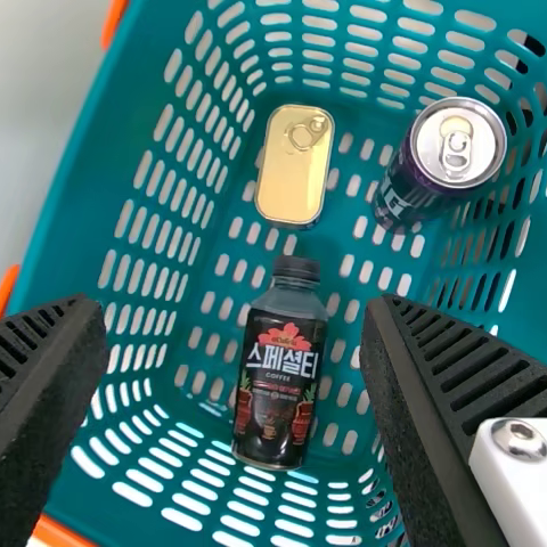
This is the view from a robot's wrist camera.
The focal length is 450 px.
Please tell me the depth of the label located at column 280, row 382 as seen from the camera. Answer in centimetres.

It's 33.4 centimetres away.

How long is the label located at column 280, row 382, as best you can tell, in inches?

It's about 4.4 inches long.

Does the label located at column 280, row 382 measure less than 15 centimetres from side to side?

Yes.

